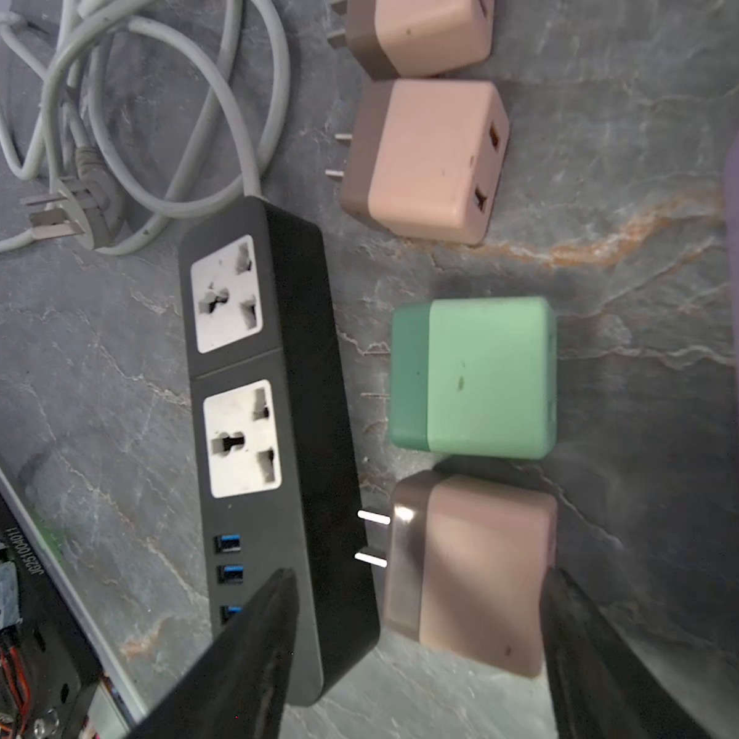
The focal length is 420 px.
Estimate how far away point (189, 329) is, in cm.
16.0
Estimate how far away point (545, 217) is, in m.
0.13
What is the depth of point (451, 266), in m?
0.15
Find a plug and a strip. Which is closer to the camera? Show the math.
Plug: at (473, 576), depth ≈ 10.9 cm
Strip: at (254, 358), depth ≈ 14.4 cm
Depths: 10.9 < 14.4
Closer: plug
